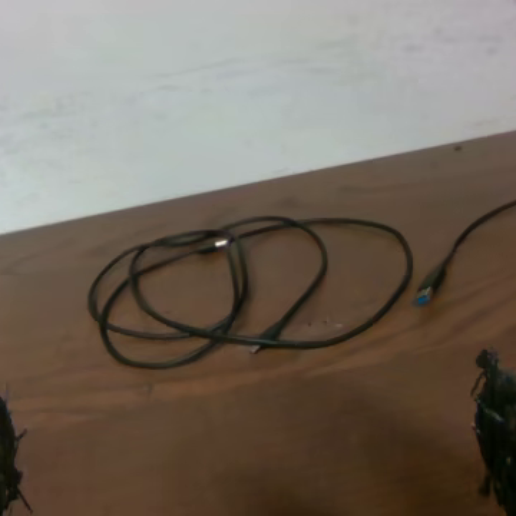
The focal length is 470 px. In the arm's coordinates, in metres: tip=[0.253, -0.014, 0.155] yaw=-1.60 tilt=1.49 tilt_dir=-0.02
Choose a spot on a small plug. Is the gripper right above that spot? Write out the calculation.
Small plug: pixel (430, 284)
Where the gripper would land: below the picture
Error right in the picture ≈ 0.136 m
Error up in the picture ≈ 0.249 m
Picture right, in the arm's axes = (cos(yaw), sin(yaw)) = (cos(-1.60), sin(-1.60)) = (-0.029, -1.000)
Picture up, in the arm's axes = (-sin(yaw), cos(yaw)) = (1.000, -0.029)
Move = error right × picture right + error up × picture up = 0.136 × (-0.029, -1.000) + 0.249 × (1.000, -0.029) = (0.245, -0.143) m
Goal = tip + move = (0.253, -0.014) + (0.245, -0.143) = (0.498, -0.157) m
Length of the move = √(0.245² + (-0.143)²) = 0.284 m
Lined up (within 0.02 m)? 0.284 ≥ 0.02, so no
